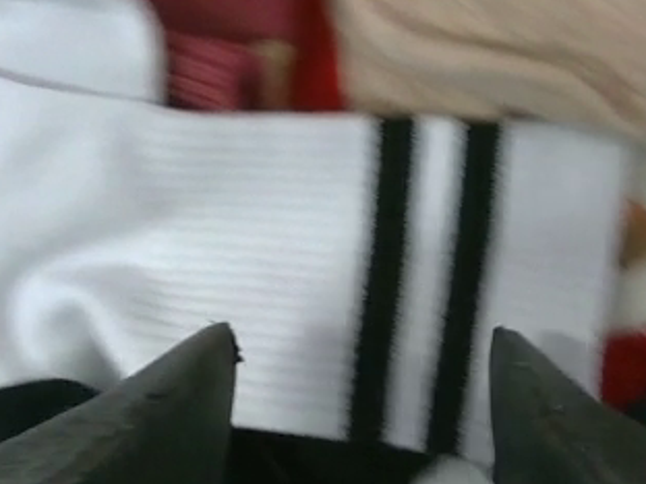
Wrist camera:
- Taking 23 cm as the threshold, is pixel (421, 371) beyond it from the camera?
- No
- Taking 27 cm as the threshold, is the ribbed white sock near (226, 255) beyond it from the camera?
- No
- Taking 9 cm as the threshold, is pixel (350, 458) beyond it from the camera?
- Yes
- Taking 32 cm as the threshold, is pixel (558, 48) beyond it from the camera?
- No
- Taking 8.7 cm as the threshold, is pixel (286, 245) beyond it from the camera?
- Yes
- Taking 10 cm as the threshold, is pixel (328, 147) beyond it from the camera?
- Yes
